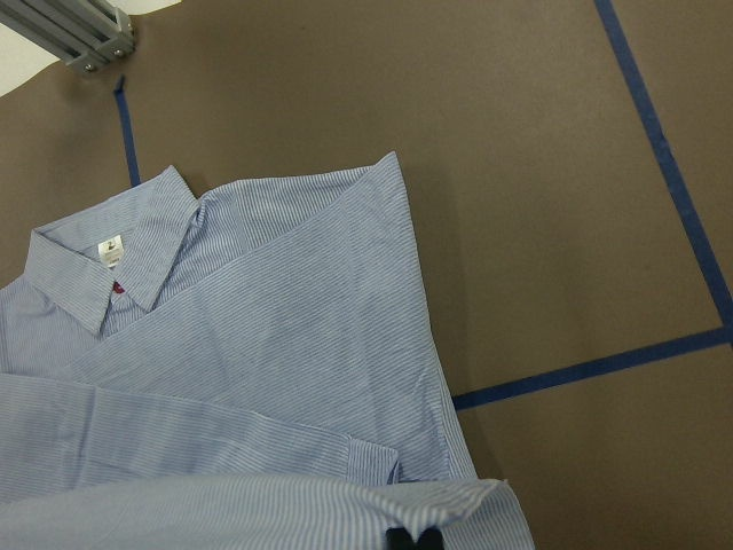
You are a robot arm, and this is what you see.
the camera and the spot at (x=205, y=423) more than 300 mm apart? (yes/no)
Yes
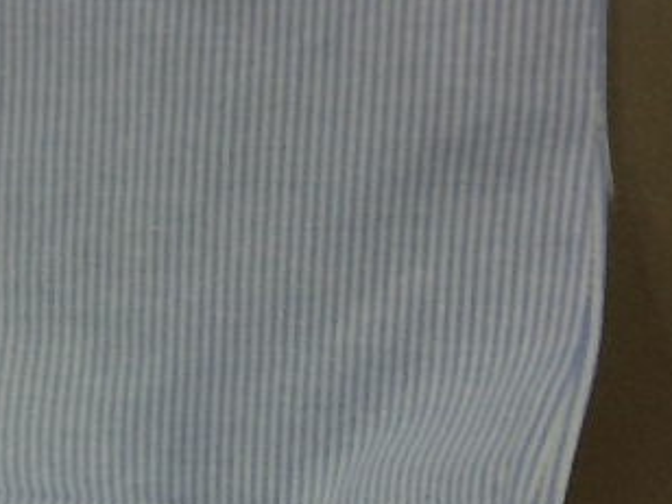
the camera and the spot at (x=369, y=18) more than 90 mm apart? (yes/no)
Yes
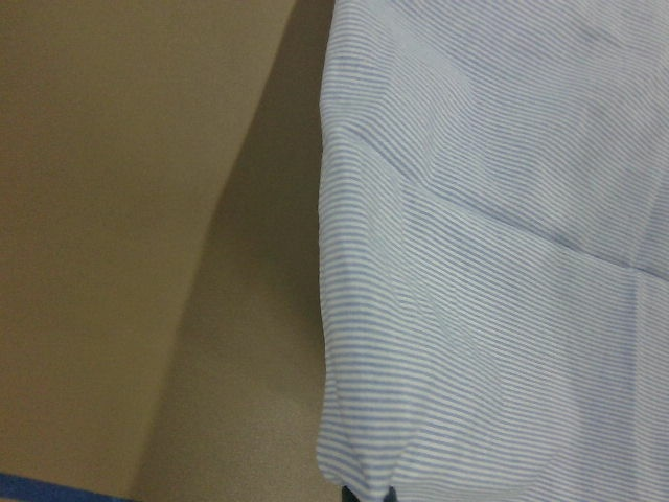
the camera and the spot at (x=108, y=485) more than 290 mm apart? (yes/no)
No
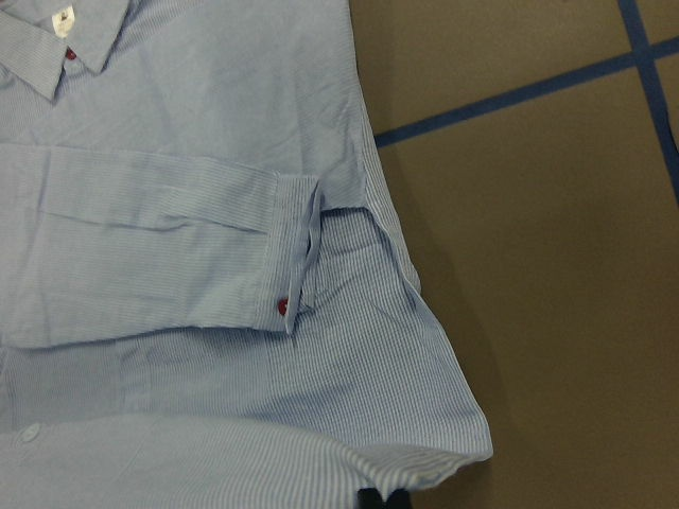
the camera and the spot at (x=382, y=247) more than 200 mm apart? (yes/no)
Yes
